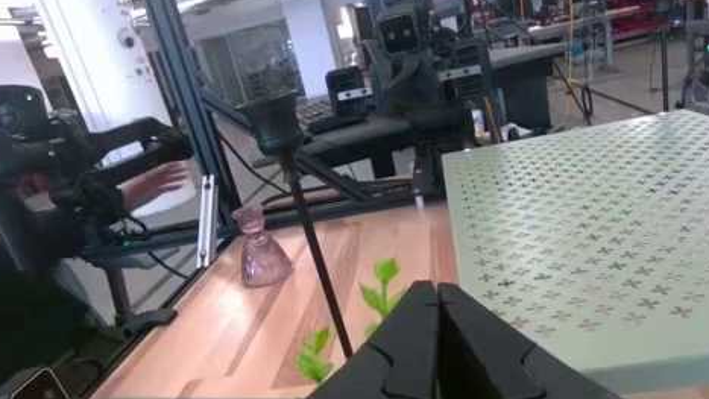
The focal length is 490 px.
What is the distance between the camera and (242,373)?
0.45 m

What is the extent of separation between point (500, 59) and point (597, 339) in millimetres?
1083

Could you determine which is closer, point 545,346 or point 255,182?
point 545,346

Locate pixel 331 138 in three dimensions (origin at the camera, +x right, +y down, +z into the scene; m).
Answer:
(-0.048, -0.132, 1.102)

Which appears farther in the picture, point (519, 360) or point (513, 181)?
point (513, 181)

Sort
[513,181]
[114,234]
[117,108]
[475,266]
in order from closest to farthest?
[475,266], [513,181], [114,234], [117,108]

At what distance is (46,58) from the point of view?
4007 millimetres

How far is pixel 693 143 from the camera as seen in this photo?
0.32 m

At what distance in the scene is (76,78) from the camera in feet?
13.24

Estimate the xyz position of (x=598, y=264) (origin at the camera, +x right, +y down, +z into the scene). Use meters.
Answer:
(0.108, 0.029, 0.209)

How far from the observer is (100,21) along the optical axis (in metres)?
4.06

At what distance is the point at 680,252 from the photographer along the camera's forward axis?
0.20 meters

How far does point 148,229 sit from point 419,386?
37.29 inches

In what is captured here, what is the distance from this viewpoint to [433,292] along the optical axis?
3.85 inches

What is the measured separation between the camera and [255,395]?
0.41 meters

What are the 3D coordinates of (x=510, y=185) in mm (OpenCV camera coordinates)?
(106, -9, 328)

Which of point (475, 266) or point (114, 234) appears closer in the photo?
point (475, 266)

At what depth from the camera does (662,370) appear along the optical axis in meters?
0.15

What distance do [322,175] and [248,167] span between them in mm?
159

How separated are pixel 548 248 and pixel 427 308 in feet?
0.55

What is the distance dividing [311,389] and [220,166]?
1.608ft

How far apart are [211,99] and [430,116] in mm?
331

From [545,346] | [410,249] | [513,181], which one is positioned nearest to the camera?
[545,346]
